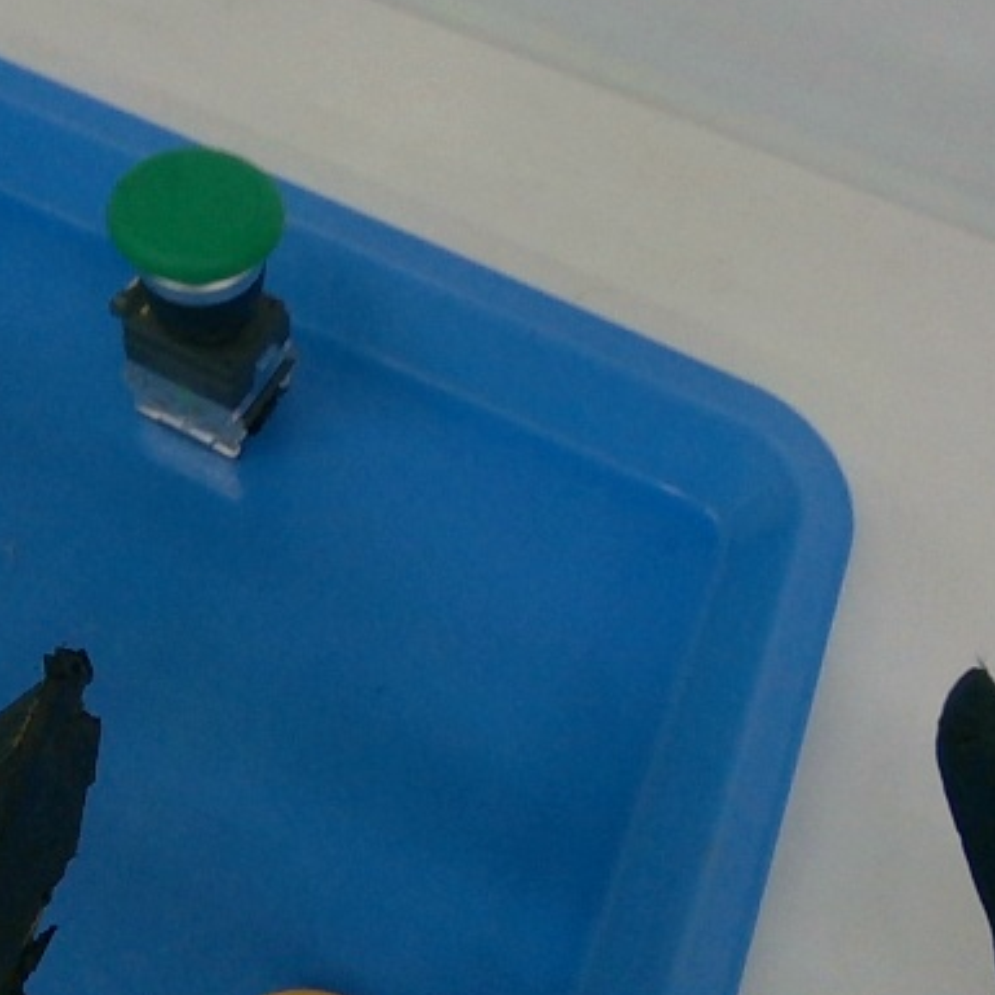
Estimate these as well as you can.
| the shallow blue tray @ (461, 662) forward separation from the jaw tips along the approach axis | 12.6 cm. |
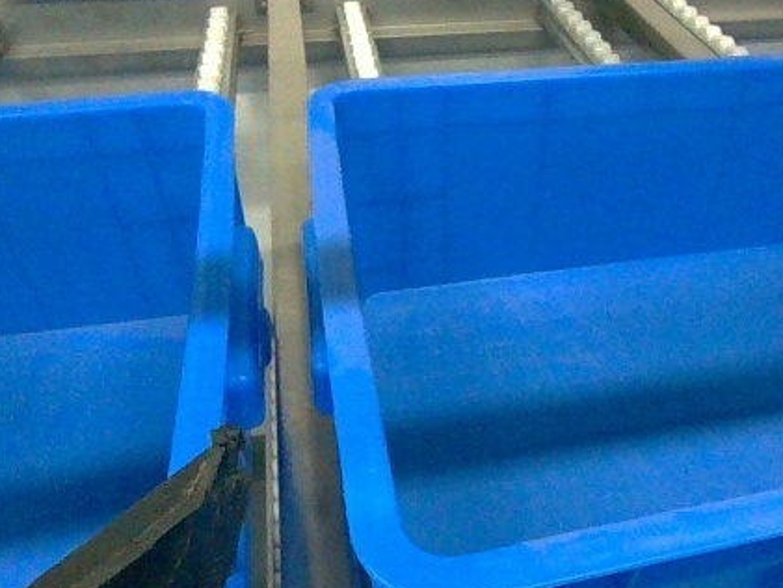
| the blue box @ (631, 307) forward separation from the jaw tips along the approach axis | 38.9 cm. |
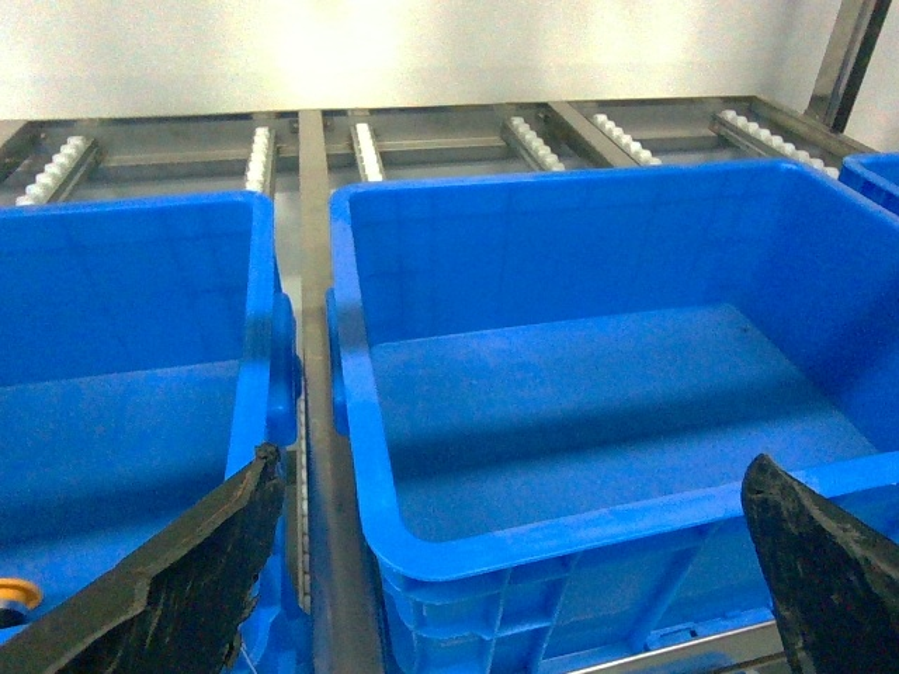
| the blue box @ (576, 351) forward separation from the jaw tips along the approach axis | 39.2 cm. |
